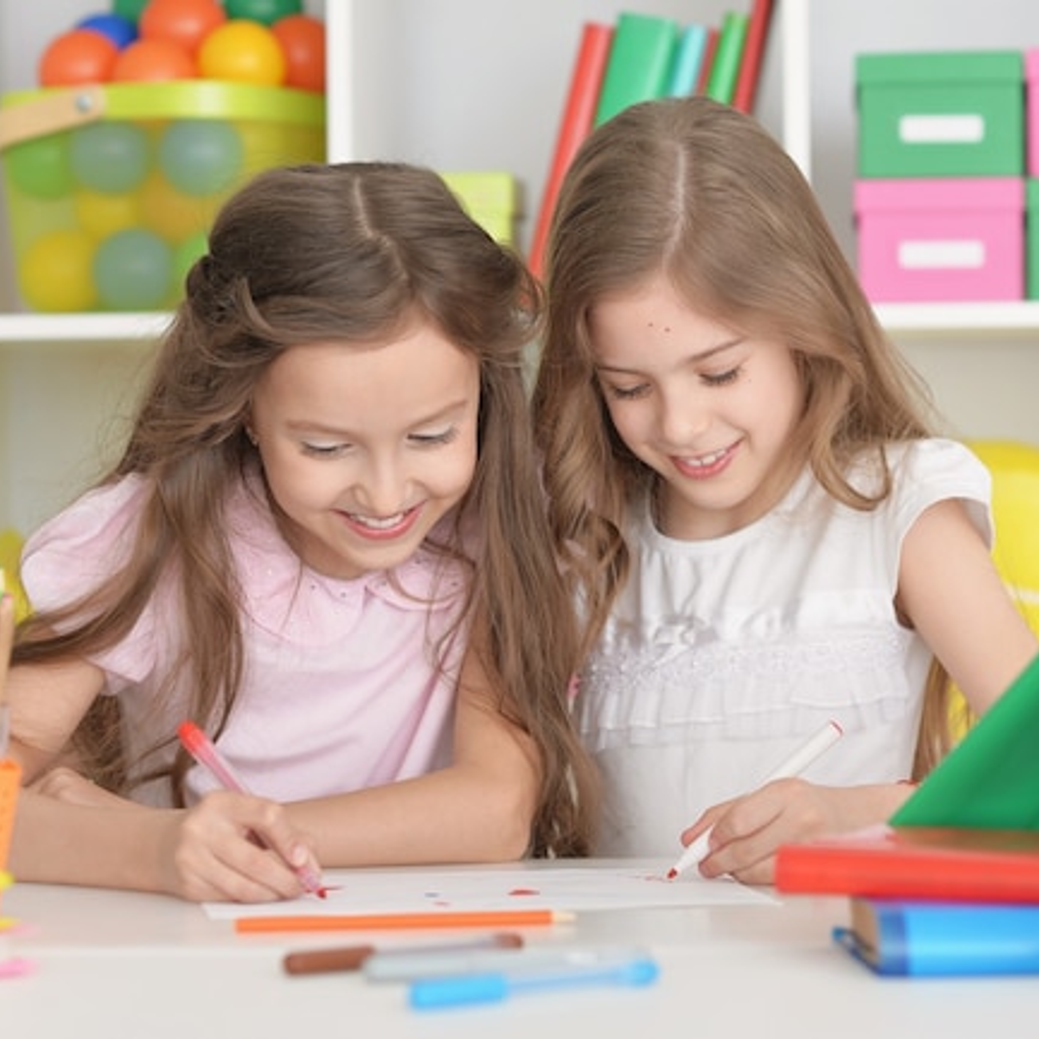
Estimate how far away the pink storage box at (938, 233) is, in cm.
233.2
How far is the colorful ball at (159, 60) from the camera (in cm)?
245.5
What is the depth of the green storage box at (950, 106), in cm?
232.2
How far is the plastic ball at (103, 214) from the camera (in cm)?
247.3
